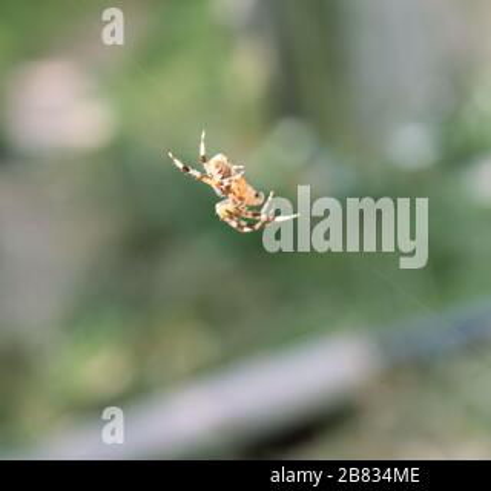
line length point (138, 229) to the blurred metal pole located at (227, 405) (m) = 0.20
depth reading for the blurred metal pole located at (227, 405) (m) = 1.12
depth of point (462, 31) (m) = 1.34
estimated 3D distance, point (444, 63) to point (462, 31) (m) = 0.03
point (138, 229) camera depth (m) = 1.27
point (120, 143) camera depth (m) = 1.35
